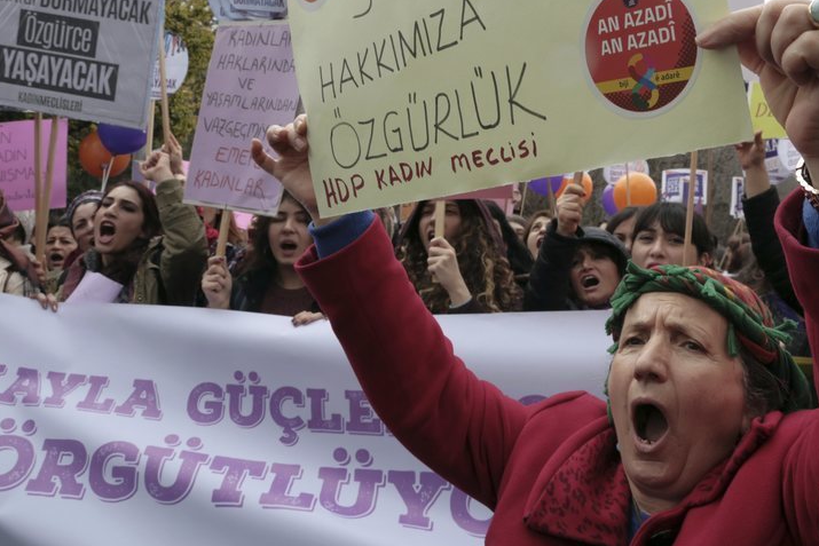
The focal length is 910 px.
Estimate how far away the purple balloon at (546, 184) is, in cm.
817.6
